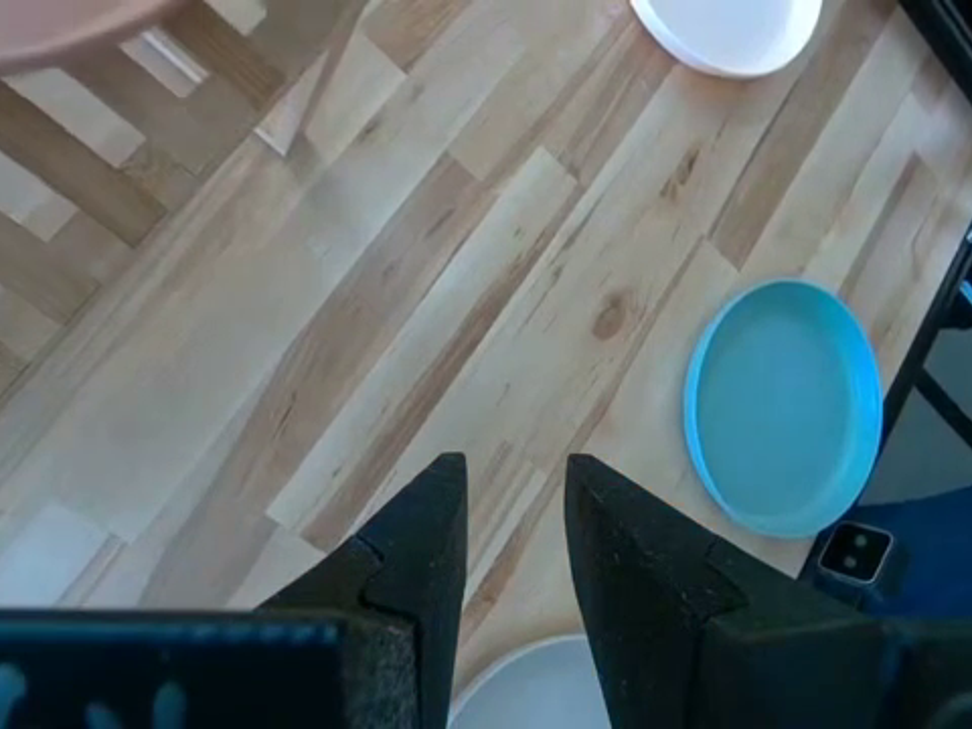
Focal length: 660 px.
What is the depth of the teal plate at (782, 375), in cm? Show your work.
True size ≈ 18.8 cm
Edge pixels: (783, 280), (783, 535)
Size in pixels = 535 − 280 = 255 px
Depth = focal length × true size ÷ size in pixels = 660 × 18.8 ÷ 255 = 48.7 cm
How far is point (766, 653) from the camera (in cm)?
5.1
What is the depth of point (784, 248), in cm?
50.4
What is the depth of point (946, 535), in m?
0.497
